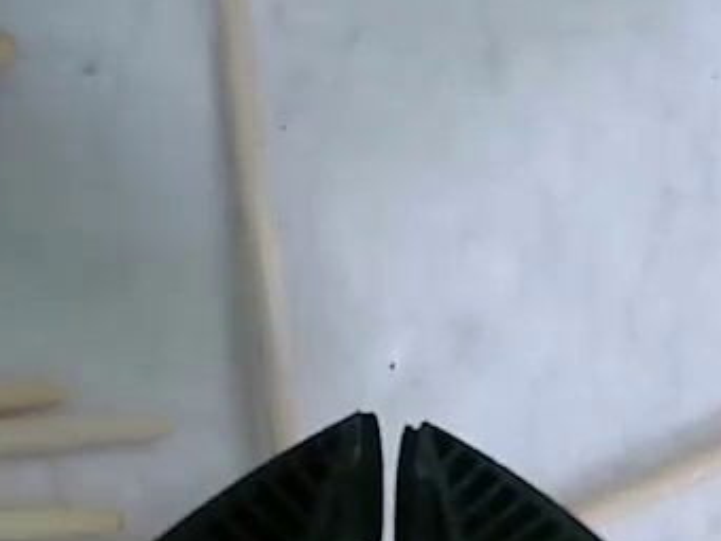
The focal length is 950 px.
At what distance from the camera does the spot at pixel <274, 376> appear, in inches? No need to be exact. Leave out the unit.
Answer: 6
How far from the spot at pixel <34, 172> is the spot at pixel <675, 276>, in inches? No need to be exact. Leave out the unit.
Answer: 4
Report the depth value at the spot at pixel <675, 276>. I need it in inches. No need to be exact. Leave out the unit.
Answer: 6
Estimate depth: the spot at pixel <202, 145>. I need it in inches. No need to be exact. Leave out the unit.
Answer: 6
Work out how far the spot at pixel <34, 172> is from the camera's viewpoint. I need it in inches. No need to be exact. Leave out the unit.
Answer: 6
Could you estimate how far the spot at pixel <609, 419> is from the camera, in inches? No need to be exact. Leave out the unit.
Answer: 6
